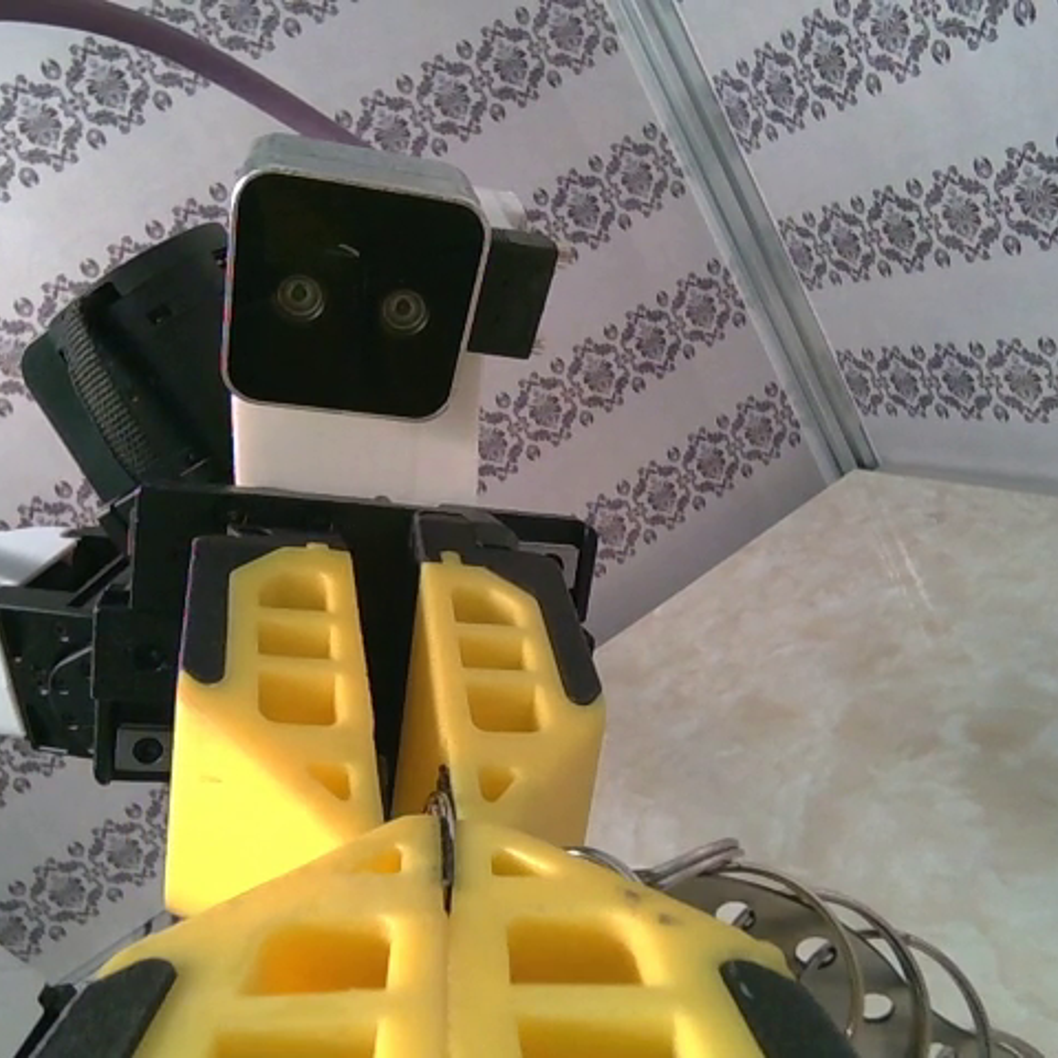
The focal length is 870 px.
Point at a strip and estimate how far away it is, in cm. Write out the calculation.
Position in the image: (675, 486)
Edge pixels: (668, 450), (705, 505)
Size in pixels = sqrt((705 - 668)^2 + (505 - 450)^2) = 66 px
Real size ≈ 6.7 cm
Depth = focal length * real size / size in pixels = 870 * 6.7 / 66 = 88.3 cm
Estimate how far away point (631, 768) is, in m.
0.609
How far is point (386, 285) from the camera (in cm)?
15.1
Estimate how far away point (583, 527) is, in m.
0.193
